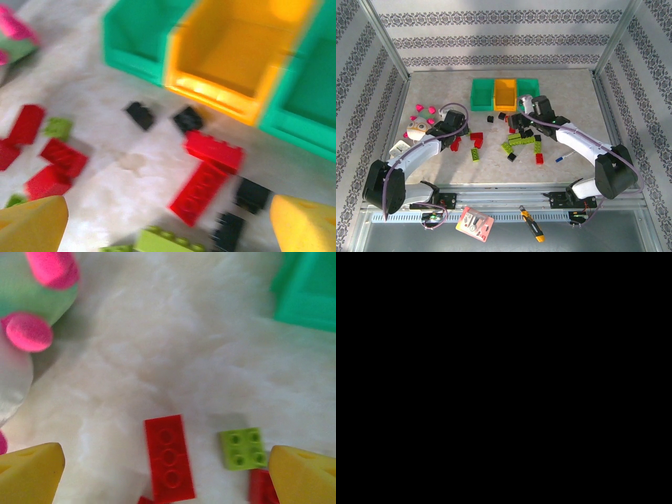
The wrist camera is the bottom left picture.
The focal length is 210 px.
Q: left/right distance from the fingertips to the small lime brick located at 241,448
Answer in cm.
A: For the small lime brick located at 241,448: 6.1 cm to the right.
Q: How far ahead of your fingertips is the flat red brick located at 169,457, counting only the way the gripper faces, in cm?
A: Still 5.2 cm.
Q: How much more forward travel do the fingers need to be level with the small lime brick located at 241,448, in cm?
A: 5.5 cm ahead.
